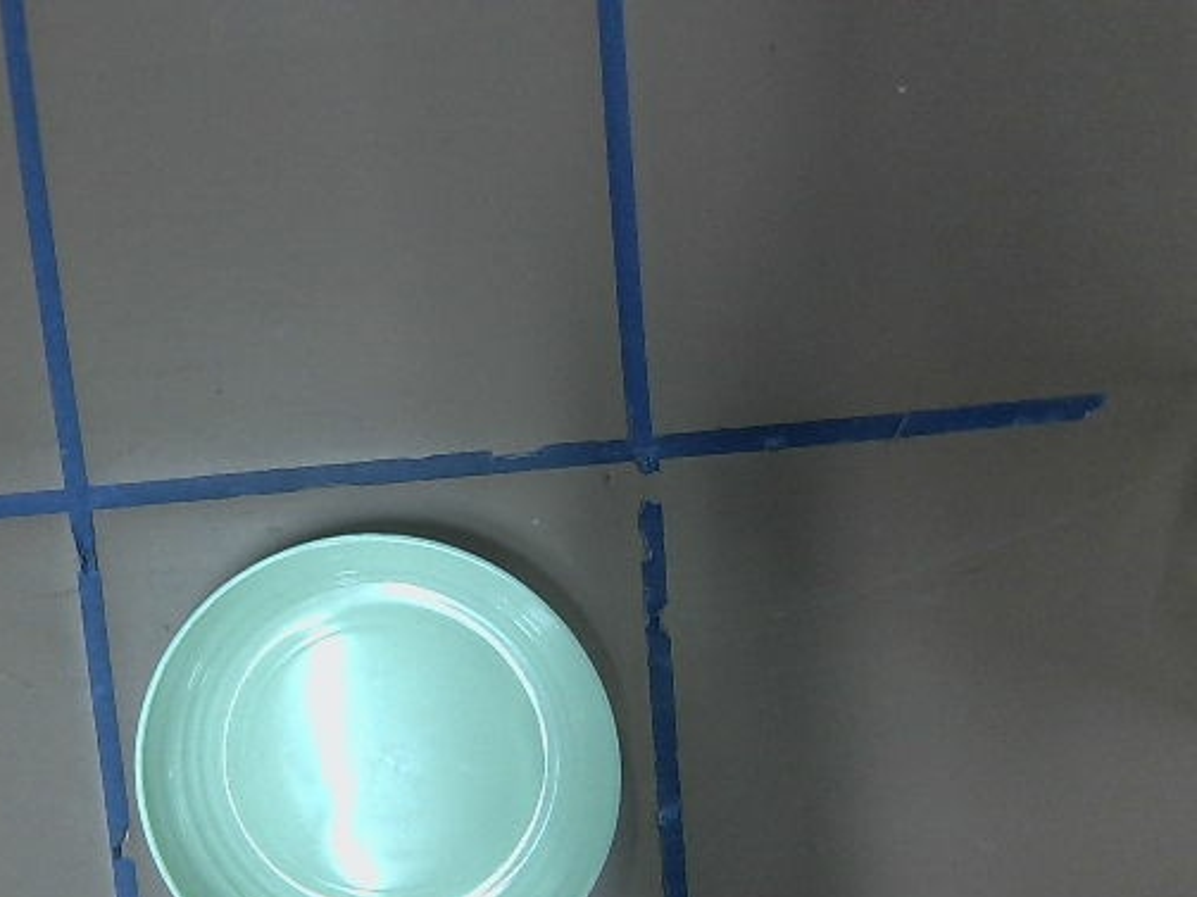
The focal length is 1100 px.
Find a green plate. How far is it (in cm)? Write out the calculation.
Position in the image: (379, 767)
Opposite edges: (137, 758), (620, 784)
Span in pixels = √((620 - 137)² + (784 - 758)²) = 484 px
Actual span ≈ 20.7 cm
Depth = focal length · actual span / span in pixels = 1100 · 20.7 / 484 = 47.0 cm
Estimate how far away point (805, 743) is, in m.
0.475
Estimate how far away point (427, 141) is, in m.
0.451
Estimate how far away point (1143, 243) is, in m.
0.443
